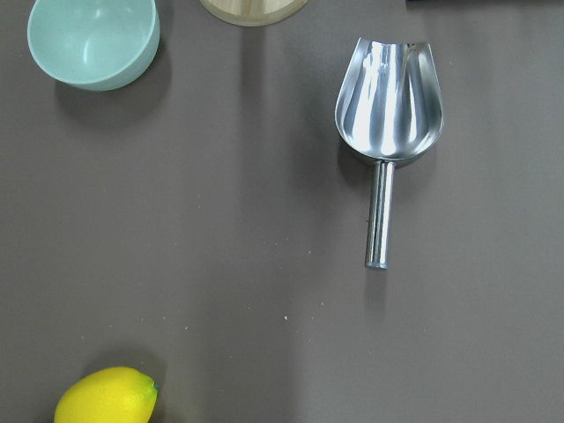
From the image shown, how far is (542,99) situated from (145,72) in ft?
1.344

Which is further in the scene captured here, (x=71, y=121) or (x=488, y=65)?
(x=71, y=121)

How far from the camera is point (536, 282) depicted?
1.208ft

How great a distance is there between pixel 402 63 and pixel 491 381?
30.5 centimetres

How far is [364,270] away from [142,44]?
33.5cm

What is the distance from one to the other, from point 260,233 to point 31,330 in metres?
0.253

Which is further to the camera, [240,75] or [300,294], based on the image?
[240,75]

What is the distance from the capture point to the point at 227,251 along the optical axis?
1.325ft

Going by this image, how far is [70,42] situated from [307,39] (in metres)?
0.256

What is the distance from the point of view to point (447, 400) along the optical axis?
359 millimetres

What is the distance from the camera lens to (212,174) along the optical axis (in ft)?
1.376

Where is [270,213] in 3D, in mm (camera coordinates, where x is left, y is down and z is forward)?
(13, 3, 406)

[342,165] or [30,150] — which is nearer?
[342,165]

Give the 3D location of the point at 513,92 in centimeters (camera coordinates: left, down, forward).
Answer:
(-22.7, -11.6, 40.1)

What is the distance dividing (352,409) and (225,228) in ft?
0.672

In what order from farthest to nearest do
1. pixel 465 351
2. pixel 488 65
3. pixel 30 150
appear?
1. pixel 30 150
2. pixel 488 65
3. pixel 465 351

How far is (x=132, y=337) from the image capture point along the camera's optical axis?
0.399m

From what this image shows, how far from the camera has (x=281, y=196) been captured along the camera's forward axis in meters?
0.408

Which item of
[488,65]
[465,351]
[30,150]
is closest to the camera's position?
[465,351]

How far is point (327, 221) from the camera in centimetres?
39.8

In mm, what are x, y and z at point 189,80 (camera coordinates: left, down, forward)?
(102, -140, 441)

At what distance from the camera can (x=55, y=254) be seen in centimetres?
42.3

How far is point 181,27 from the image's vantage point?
45.3 centimetres
